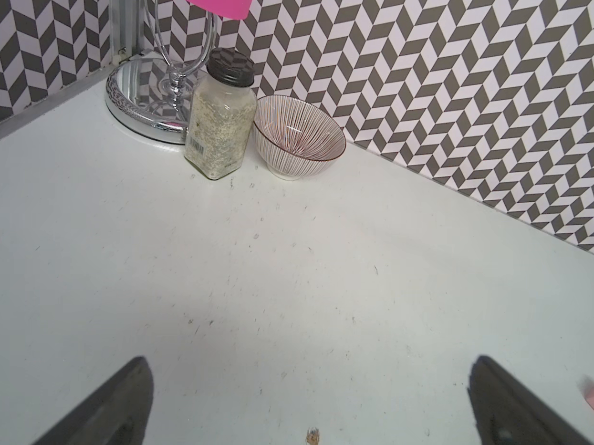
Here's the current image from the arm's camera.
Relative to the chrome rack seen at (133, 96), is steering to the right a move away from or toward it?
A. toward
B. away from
B. away from
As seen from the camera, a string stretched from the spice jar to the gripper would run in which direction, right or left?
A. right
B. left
A. right
